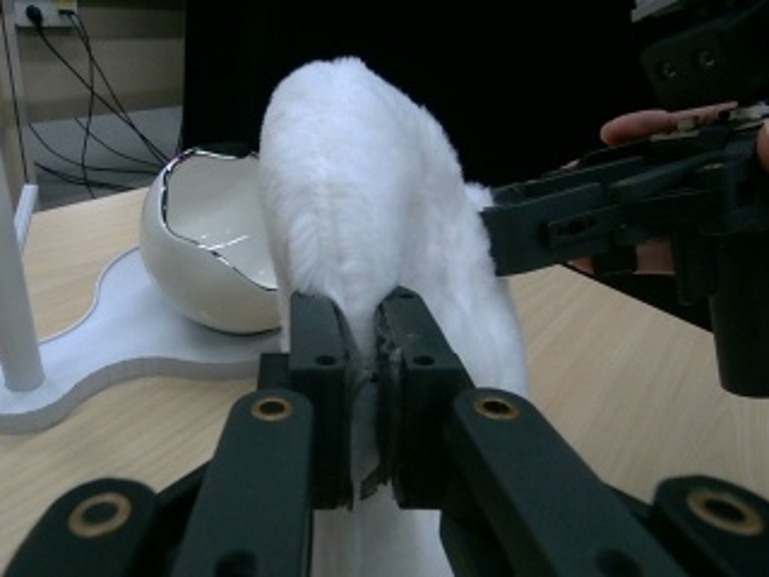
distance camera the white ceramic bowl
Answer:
31.1 cm.
